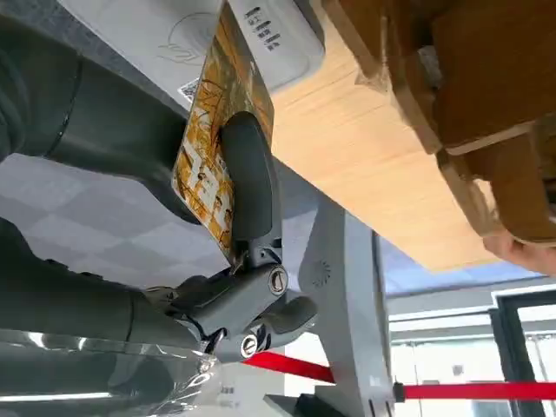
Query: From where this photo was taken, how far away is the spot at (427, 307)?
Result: 314.3 centimeters, roughly.
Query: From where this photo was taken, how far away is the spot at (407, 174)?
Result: 33.3 centimeters, roughly.
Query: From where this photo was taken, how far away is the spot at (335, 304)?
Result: 122.6 centimeters, roughly.
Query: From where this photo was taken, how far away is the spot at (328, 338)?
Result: 119.0 centimeters, roughly.
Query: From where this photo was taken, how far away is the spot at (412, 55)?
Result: 10.8 centimeters, roughly.
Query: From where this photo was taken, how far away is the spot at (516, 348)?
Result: 293.4 centimeters, roughly.
